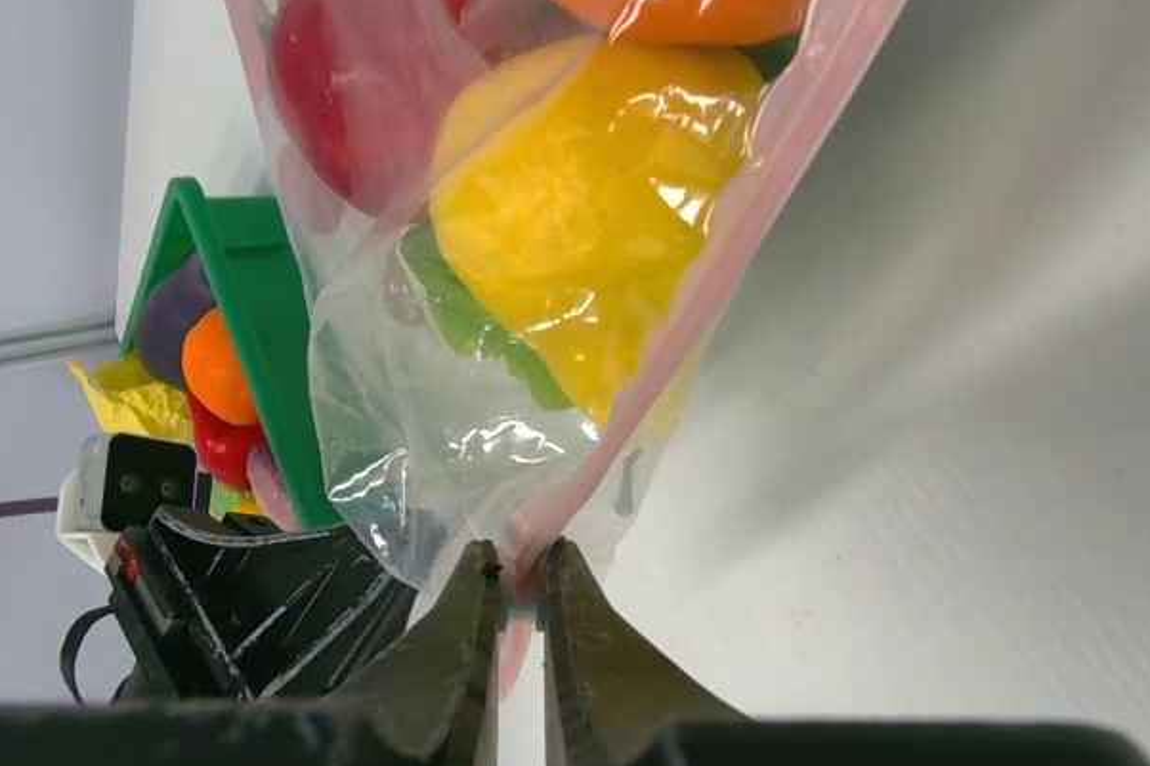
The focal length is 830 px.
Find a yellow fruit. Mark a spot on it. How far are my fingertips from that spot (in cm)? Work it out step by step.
Where the fingertips would meet: pixel (514, 545), depth: about 14.9 cm
Yellow fruit: pixel (583, 180), depth: about 15.3 cm
Forward = object depth - fingertip depth = 15.3 - 14.9 = 0.4 cm
Right of the fingertips: about 1.3 cm
Down from the fingertips: about -6.7 cm
Straight-line distance = sqrt(forward^2 + right^2 + down^2) = sqrt(0.4^2 + 1.3^2 + (-6.7)^2) = 6.8 cm
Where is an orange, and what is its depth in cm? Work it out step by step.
Pixel: (212, 371)
Edges: (196, 325), (231, 422)
Size in pixels = sqrt((231 - 196)^2 + (422 - 325)^2) = 103 px
Physical size: about 5.9 cm
Depth = focal length * physical size / size in pixels = 830 * 5.9 / 103 = 47.5 cm
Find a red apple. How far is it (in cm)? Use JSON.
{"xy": [224, 442], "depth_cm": 51.4}
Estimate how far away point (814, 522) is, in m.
0.261
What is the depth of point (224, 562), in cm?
30.2
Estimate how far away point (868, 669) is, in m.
0.258
